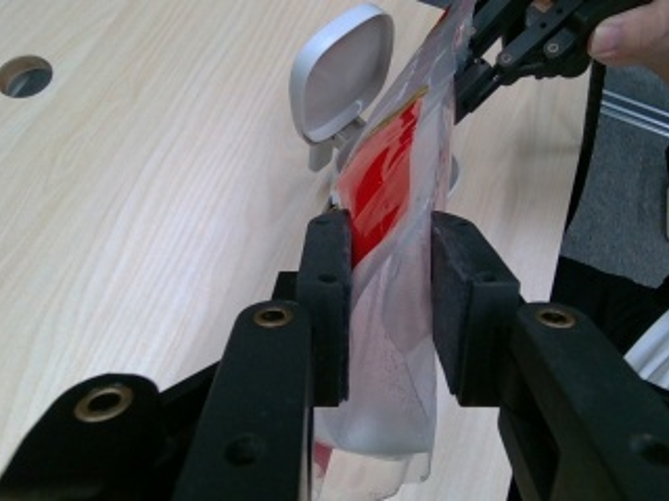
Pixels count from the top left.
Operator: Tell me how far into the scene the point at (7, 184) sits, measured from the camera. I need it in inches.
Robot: 15.5
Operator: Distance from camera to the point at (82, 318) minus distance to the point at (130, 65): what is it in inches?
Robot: -3.5
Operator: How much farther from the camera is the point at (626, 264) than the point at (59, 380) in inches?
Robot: 27.8
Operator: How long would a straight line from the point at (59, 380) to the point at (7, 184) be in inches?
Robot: 7.0
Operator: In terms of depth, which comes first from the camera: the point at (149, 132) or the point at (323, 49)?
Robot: point at (323, 49)
